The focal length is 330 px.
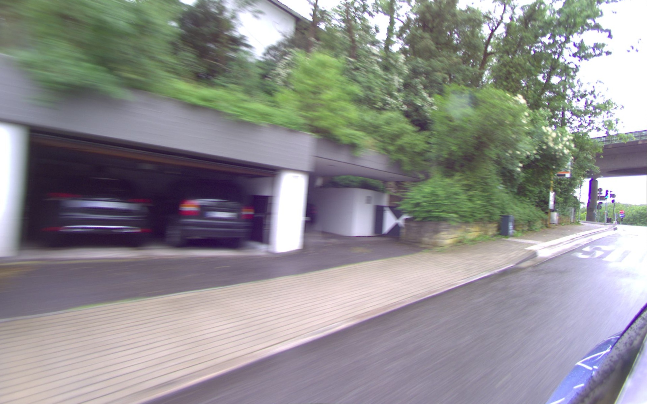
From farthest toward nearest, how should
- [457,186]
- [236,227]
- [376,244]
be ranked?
[457,186] → [376,244] → [236,227]

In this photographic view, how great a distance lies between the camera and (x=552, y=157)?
1512cm

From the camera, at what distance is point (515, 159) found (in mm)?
13498

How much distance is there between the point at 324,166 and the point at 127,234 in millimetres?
6199

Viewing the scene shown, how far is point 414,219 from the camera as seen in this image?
10.4m

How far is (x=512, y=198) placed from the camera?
45.7 ft

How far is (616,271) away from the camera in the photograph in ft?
24.6

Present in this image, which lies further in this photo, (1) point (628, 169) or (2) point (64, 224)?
(1) point (628, 169)

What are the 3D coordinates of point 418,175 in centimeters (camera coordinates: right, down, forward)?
(344, -77, 1156)

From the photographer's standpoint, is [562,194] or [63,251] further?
[562,194]

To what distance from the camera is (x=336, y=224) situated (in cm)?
1264

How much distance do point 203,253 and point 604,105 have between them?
22.1 metres

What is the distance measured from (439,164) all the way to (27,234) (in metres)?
11.6

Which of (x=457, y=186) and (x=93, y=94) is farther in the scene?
(x=457, y=186)

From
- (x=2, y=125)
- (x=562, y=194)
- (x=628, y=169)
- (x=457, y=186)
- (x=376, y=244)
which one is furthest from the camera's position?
(x=628, y=169)

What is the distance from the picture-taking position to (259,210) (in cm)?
875

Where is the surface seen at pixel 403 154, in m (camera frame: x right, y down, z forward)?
(2.58, -1.29, 10.26)

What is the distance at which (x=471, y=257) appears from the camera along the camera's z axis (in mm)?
8523

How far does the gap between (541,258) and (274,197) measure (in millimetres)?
7272

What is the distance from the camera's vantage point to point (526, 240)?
1105cm

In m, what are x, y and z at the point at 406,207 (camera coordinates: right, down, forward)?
(2.72, 0.27, 10.40)

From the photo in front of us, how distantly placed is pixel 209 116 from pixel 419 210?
6.68m

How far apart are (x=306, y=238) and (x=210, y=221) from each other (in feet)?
10.5
